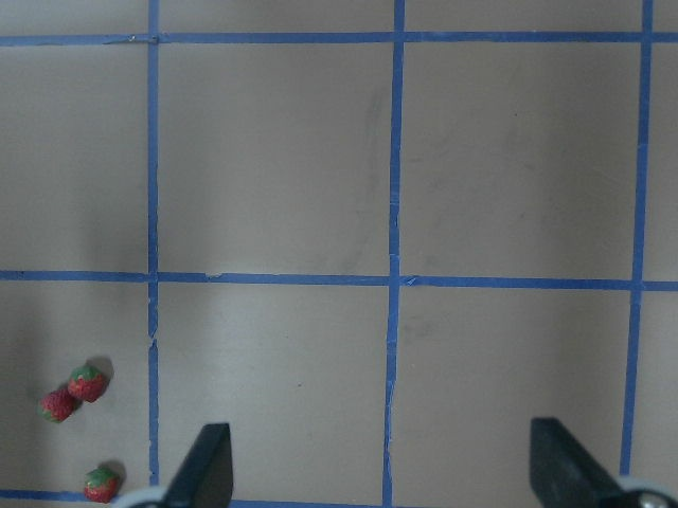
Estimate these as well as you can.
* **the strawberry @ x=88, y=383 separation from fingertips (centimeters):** 41.6
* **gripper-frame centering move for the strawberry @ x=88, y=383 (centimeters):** left: 26.2, then down: 10.1
